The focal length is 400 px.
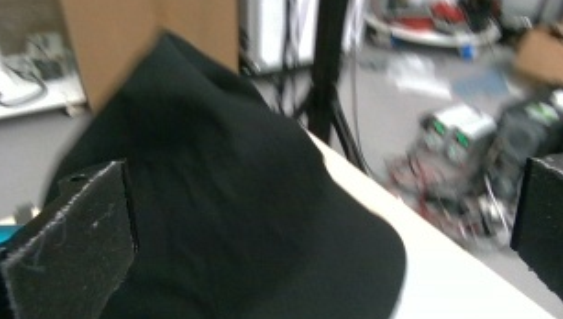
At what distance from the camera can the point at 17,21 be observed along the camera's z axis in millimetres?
2000

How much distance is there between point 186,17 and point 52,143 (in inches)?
31.37

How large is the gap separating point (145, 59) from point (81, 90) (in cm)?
193.4

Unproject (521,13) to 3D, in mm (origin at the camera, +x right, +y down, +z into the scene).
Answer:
(1739, -1056, 2846)

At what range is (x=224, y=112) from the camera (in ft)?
0.604

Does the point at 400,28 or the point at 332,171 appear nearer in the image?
the point at 332,171

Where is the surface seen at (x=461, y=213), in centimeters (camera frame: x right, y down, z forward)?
(66.9, 20.1, 148.7)

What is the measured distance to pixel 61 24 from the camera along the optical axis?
2.111 meters

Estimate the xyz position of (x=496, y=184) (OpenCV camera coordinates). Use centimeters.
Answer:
(81.3, 9.3, 150.9)

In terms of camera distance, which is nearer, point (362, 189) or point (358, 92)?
point (362, 189)

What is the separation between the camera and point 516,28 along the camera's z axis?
2.733 metres

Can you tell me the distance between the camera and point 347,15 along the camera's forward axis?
52.65 inches

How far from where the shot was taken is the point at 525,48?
226.5 centimetres

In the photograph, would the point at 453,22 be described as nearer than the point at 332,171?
No

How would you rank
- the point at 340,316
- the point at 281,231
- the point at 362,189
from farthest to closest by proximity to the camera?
1. the point at 362,189
2. the point at 340,316
3. the point at 281,231

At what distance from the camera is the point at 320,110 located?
147.8 centimetres

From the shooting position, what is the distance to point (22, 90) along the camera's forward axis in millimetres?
1849

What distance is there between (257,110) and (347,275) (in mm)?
118

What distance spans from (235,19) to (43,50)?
96.9 centimetres

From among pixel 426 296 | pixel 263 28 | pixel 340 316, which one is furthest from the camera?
pixel 263 28

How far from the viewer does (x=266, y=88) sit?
7.057ft

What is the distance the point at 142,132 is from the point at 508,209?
1.583 metres

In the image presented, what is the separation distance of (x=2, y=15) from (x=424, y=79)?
230.4cm
